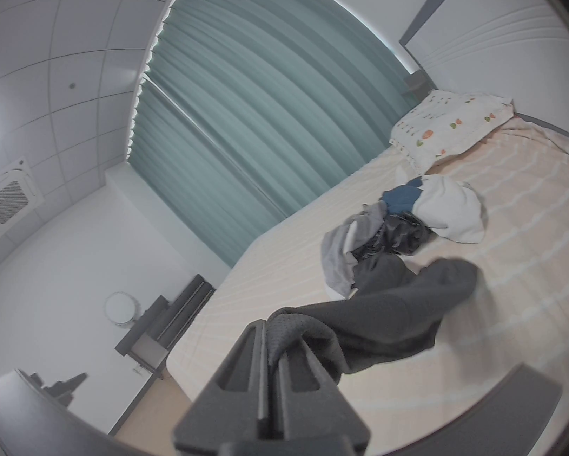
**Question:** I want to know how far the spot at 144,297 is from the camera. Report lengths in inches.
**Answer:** It's about 86.3 in away.

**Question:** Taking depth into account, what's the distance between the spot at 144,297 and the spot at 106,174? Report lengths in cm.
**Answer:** approx 219.1 cm

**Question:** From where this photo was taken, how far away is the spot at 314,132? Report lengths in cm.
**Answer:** Its depth is about 143.1 cm.

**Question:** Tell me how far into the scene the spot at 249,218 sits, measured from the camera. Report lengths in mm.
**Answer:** About 2263 mm.

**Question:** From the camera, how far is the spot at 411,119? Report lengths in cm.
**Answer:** Approximately 75.4 cm.

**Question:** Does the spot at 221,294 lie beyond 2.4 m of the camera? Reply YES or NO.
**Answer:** NO.

